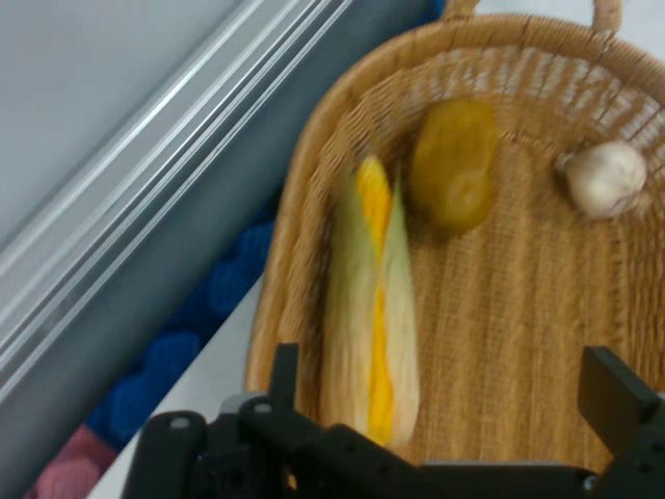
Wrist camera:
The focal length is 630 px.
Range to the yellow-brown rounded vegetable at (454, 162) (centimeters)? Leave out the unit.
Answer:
40.4
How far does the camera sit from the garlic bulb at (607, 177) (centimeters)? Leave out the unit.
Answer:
41.2
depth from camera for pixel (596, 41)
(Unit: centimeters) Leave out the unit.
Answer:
41.5
